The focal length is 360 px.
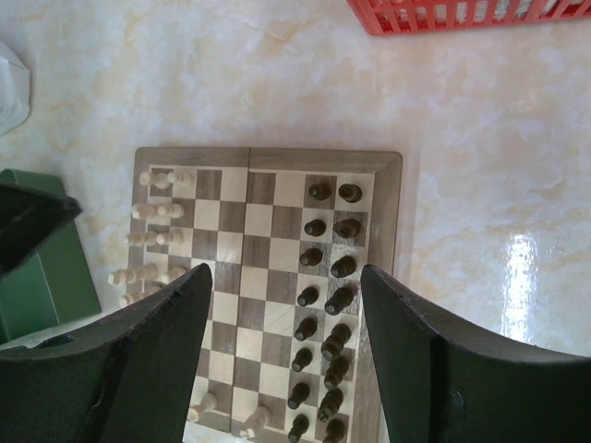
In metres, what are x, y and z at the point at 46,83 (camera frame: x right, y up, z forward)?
(-0.333, 0.189, 0.479)

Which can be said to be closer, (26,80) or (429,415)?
(429,415)

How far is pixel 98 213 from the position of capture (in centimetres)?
45.1

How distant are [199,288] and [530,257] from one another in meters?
0.287

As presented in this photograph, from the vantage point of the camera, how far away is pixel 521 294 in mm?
302

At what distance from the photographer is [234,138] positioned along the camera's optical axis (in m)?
0.388

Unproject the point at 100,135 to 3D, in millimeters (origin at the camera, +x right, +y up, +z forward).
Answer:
(-245, 112, 450)

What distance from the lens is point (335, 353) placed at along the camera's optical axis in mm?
284

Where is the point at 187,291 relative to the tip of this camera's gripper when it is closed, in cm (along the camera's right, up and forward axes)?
(-3.0, -0.1, -3.5)

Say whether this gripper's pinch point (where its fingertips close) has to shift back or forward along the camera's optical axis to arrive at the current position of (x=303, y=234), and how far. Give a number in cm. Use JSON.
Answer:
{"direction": "forward", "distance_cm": 18.8}

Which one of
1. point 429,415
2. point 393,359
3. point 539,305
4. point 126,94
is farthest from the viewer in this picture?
point 126,94

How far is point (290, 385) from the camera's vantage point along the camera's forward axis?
1.123ft

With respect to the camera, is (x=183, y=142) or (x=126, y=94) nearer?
(x=183, y=142)

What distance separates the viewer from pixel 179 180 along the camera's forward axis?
1.187 ft

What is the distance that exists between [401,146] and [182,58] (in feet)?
0.872

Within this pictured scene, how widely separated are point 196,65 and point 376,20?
208mm

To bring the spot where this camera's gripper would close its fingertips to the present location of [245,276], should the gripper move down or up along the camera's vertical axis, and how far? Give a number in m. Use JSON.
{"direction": "down", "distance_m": 0.031}

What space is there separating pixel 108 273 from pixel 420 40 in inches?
17.02

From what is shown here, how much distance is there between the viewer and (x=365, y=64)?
34.2 cm

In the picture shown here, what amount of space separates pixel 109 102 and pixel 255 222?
0.851 feet

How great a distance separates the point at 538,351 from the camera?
0.225 ft

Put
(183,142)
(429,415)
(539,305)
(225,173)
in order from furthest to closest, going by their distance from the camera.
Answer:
(183,142)
(225,173)
(539,305)
(429,415)

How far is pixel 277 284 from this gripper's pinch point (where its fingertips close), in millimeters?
200

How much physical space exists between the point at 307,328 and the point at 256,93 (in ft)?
0.796

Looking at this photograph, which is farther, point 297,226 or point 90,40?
point 90,40

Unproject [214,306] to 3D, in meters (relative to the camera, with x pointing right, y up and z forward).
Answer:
(-0.082, -0.084, 0.368)

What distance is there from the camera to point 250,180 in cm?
35.3
